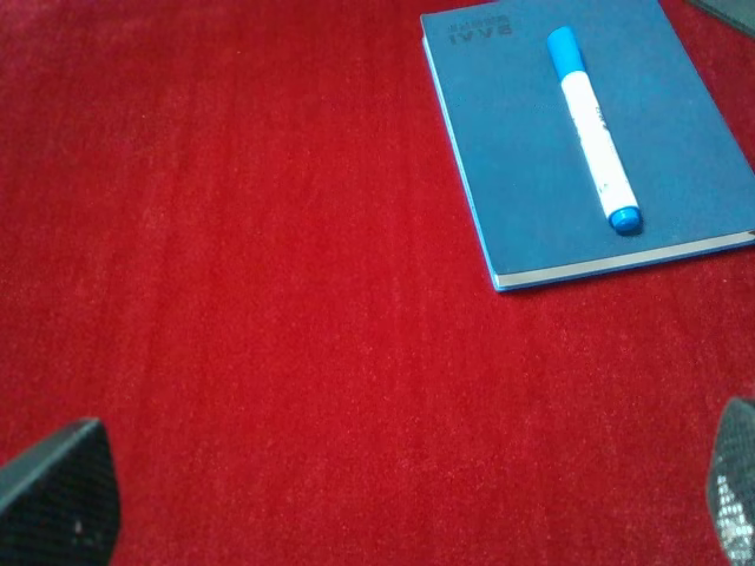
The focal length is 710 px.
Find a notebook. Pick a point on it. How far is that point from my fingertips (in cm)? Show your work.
Where the fingertips would meet: at (404, 461), depth: about 12.4 cm
Notebook: at (661, 153), depth: about 40.5 cm
Ahead = object depth - fingertip depth = 40.5 - 12.4 = 28.1 cm
Right of the fingertips: about 15.2 cm
Down from the fingertips: about -10.5 cm
Straight-line distance = sqrt(ahead^2 + right^2 + down^2) = sqrt(28.1^2 + 15.2^2 + (-10.5)^2) = 33.6 cm
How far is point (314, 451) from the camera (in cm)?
35.0
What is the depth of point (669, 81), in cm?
43.1
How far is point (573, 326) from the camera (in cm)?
37.4
